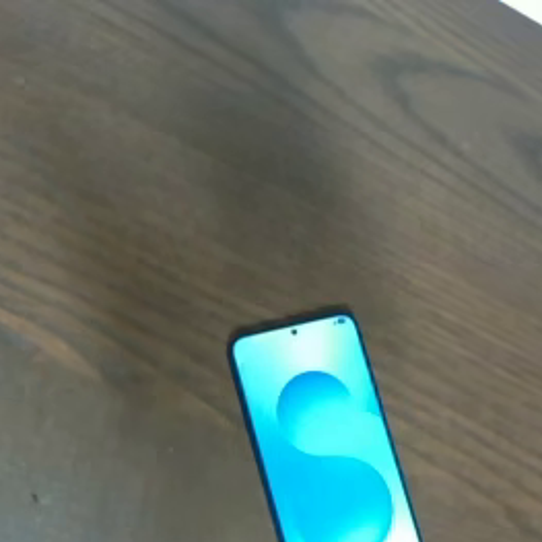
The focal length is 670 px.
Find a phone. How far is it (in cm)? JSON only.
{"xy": [310, 394], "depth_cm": 36.0}
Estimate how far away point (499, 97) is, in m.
0.450
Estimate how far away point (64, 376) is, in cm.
32.9
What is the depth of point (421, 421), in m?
0.384
